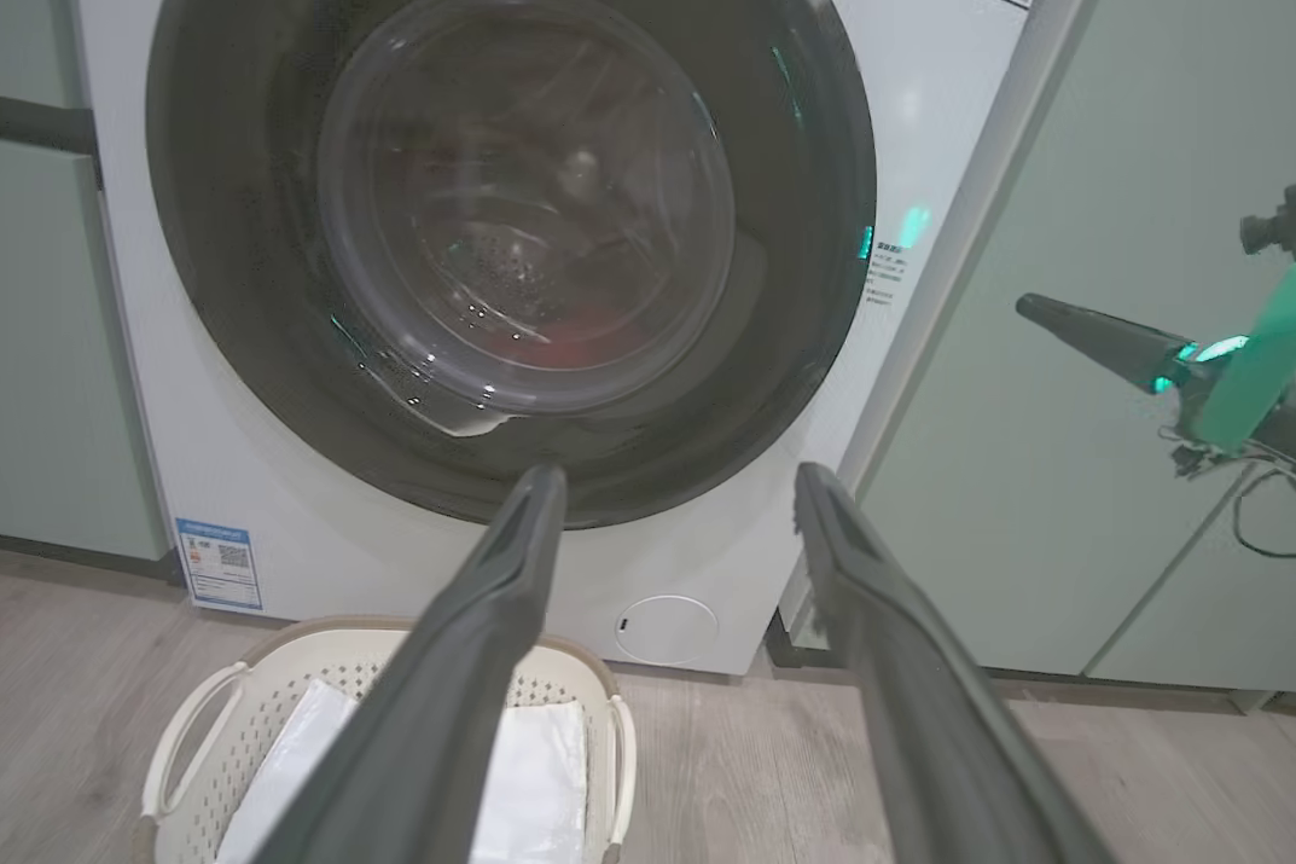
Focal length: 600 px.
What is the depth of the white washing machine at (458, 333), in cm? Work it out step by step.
True size ≈ 61.6 cm
Edge pixels: (127, 333), (895, 333)
Size in pixels = 895 − 127 = 768 px
Depth = focal length × true size / size in pixels = 600 × 61.6 / 768 = 48.1 cm
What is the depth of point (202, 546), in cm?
56.5
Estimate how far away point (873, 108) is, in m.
0.406
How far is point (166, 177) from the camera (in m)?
0.376
